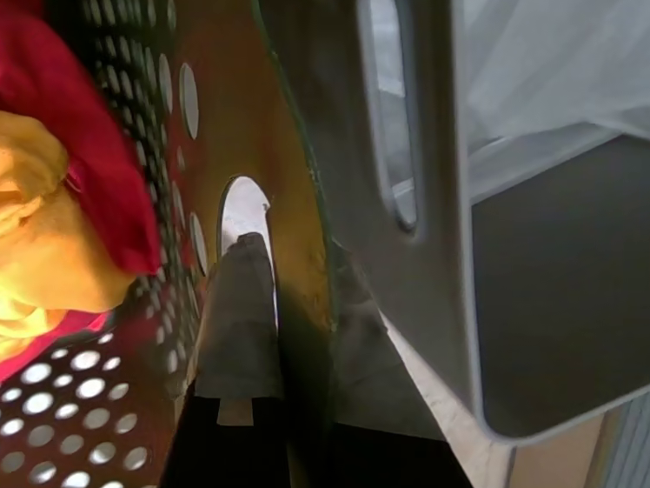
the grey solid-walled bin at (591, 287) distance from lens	30.1 cm.
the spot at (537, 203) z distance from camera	37.4 cm.
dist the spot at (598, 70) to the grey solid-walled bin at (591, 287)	12.6 cm.
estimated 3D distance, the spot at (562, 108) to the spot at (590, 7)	5.4 cm.
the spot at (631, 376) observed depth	25.0 cm.
